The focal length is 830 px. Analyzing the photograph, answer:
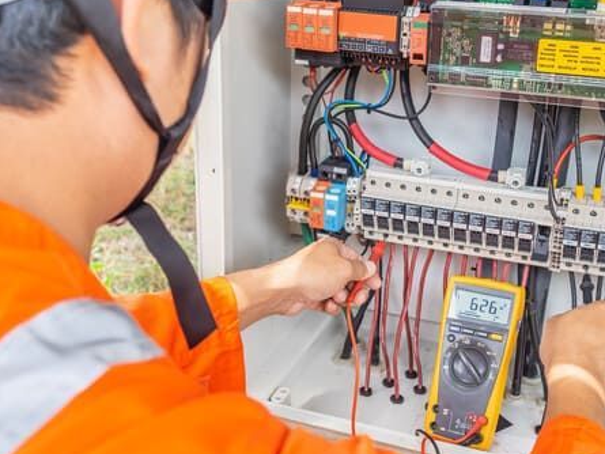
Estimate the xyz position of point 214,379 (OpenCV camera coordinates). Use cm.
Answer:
(-12, 21, 117)

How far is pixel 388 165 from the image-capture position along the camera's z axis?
156cm

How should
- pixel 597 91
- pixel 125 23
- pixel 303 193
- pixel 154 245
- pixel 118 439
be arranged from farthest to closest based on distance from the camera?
pixel 303 193, pixel 597 91, pixel 154 245, pixel 125 23, pixel 118 439

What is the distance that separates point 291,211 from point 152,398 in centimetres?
97

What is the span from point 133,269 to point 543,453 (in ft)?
7.48

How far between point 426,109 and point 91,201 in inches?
37.5

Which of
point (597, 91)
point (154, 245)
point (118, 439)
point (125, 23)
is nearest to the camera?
point (118, 439)

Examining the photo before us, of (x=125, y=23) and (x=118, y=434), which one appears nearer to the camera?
(x=118, y=434)

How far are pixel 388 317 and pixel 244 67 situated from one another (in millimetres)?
608

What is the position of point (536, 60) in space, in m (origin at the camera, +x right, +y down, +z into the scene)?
(0.36, -0.26, 1.27)

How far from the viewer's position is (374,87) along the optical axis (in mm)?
1584

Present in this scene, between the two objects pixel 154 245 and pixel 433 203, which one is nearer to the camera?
pixel 154 245

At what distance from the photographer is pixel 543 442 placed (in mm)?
853

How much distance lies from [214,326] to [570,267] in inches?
24.1

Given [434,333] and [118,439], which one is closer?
[118,439]

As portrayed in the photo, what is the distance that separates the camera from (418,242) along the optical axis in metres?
1.48

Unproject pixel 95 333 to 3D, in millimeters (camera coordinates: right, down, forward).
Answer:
(-143, 74, 581)

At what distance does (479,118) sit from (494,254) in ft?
0.90

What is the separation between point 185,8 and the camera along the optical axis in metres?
0.75

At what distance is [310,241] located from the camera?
5.30 ft

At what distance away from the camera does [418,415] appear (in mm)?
1517

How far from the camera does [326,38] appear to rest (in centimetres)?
140

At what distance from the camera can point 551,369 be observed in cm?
100
